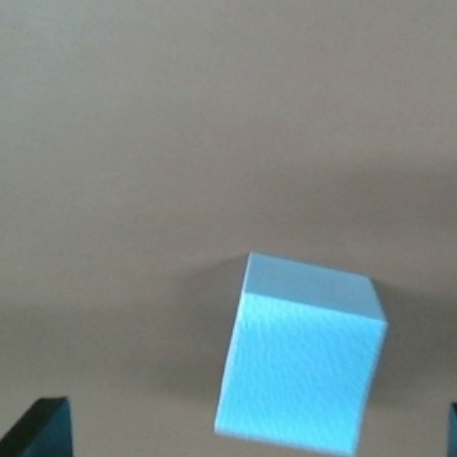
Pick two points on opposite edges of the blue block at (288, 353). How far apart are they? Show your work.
Real size ≈ 5.8 cm
Endpoints: (232, 342), (373, 371)
Size in the image = √((373 − 232)² + (371 − 342)²) = 144 px
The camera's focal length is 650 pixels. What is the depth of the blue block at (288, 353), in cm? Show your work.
Distance = focal length × real size ÷ size in the image = 650 × 5.8 ÷ 144 = 26.2 cm
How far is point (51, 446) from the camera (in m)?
0.139
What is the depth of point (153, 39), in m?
0.294
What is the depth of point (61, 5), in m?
0.290
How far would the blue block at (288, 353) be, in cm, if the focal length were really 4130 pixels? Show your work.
Distance = focal length × real size ÷ size in the image = 4130 × 5.8 ÷ 144 = 166.3 cm
